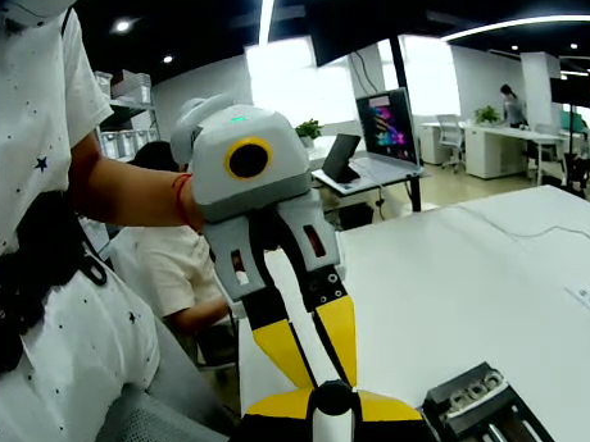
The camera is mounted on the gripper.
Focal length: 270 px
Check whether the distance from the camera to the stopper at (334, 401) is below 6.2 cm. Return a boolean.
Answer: False
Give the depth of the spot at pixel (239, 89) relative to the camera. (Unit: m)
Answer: About 3.843 m.
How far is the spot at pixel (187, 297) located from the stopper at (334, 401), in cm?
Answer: They're about 75.2 cm apart.
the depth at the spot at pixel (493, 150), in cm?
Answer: It's roughly 276.6 cm from the lens.
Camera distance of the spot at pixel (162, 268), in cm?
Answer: About 75.3 cm from the camera.
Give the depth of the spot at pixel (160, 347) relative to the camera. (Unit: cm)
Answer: It's about 25.7 cm away.
